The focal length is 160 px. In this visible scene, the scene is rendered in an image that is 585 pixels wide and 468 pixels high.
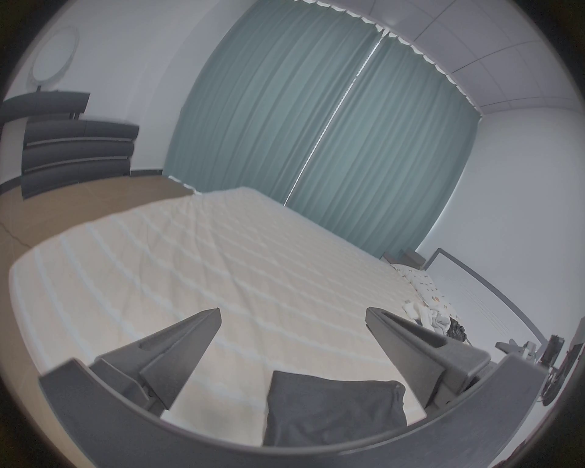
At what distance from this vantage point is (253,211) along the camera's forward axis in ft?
2.729

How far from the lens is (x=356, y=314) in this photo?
47.5 centimetres

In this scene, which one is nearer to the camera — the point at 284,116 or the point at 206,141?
the point at 284,116

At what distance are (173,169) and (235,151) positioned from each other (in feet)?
2.905

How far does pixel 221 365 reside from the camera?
0.612ft

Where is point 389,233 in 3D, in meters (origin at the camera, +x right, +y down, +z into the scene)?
(1.131, -0.009, 1.654)

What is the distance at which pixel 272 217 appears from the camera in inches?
35.71

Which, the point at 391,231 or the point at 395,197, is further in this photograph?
the point at 391,231

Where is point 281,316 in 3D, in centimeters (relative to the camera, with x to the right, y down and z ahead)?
(-2.4, 18.9, 33.7)

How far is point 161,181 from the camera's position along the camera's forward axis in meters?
1.490

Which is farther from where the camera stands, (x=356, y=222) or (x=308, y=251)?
(x=356, y=222)

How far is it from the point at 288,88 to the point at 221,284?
1796mm

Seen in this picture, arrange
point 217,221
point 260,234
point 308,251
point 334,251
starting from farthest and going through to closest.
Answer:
1. point 334,251
2. point 308,251
3. point 260,234
4. point 217,221

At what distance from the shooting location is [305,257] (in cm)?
66.9

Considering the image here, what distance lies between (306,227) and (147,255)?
931 millimetres

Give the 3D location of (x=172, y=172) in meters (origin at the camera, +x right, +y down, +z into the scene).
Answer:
(-1.493, -0.770, 1.616)

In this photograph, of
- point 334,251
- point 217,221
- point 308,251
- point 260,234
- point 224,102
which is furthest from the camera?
point 224,102

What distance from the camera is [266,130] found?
1392 mm

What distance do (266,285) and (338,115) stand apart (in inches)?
64.46

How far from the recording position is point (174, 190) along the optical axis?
1.515 metres

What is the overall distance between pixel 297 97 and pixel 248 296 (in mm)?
1743

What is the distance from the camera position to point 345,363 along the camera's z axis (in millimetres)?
288

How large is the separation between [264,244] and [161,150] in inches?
77.42
